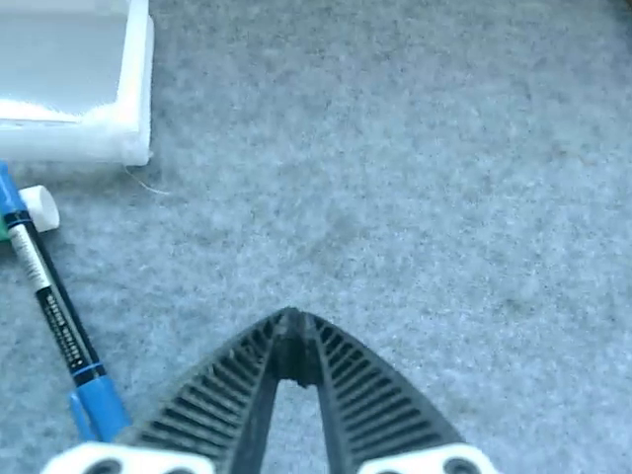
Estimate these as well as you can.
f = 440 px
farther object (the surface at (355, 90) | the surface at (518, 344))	The surface at (355, 90)
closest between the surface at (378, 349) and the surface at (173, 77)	The surface at (378, 349)
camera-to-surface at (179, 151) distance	22.4 centimetres
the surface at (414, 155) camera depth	24.1 centimetres
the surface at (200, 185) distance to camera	21.8 centimetres
